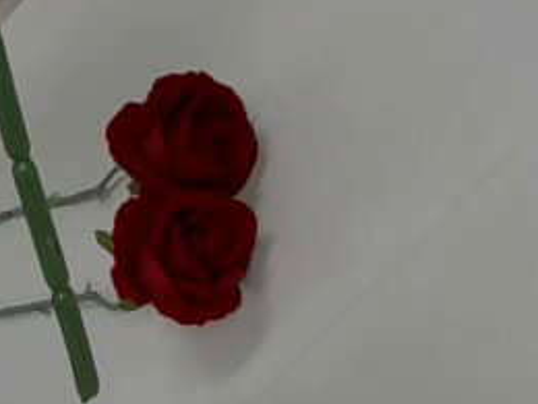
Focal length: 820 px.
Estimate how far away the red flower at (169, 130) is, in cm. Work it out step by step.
True size ≈ 9.3 cm
Edge pixels: (111, 125), (255, 138)
Size in the image = √((255 - 111)² + (138 - 125)²) = 145 px
Distance from the camera = focal length × true size / size in the image = 820 × 9.3 / 145 = 52.6 cm
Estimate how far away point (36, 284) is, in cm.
63.2
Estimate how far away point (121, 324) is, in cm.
56.5
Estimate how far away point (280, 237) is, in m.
0.504
